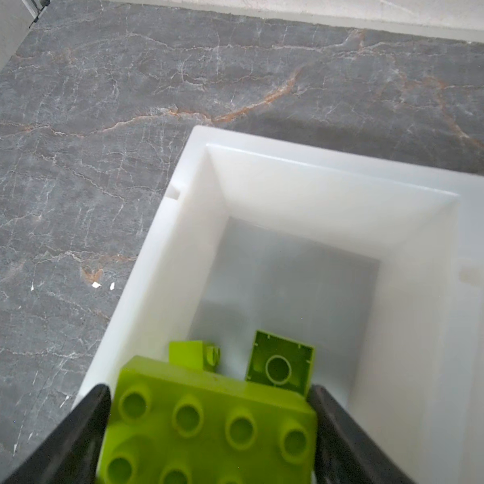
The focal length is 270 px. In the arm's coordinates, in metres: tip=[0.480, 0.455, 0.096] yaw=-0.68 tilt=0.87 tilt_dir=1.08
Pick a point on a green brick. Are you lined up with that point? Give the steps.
Green brick: pixel (207, 428)
Going straight down, the gripper lands at: (207, 396)
Offset right in the image ~ 0.005 m
Offset up in the image ~ -0.005 m
Image right, in the arm's axes = (cos(yaw), sin(yaw)) = (cos(-0.68), sin(-0.68)) = (0.778, -0.629)
Image up, in the arm's axes = (-sin(yaw), cos(yaw)) = (0.629, 0.778)
Move = offset right * image right + offset up * image up = 0.005 * (0.778, -0.629) + (-0.005) * (0.629, 0.778) = (0.001, -0.007) m
Goal = tip + move = (0.480, 0.455) + (0.001, -0.007) = (0.481, 0.448) m
Length of the move = sqrt(0.001**2 + (-0.007)**2) = 0.007 m
Lined up (within 0.02 m)? 0.007 < 0.02, so yes
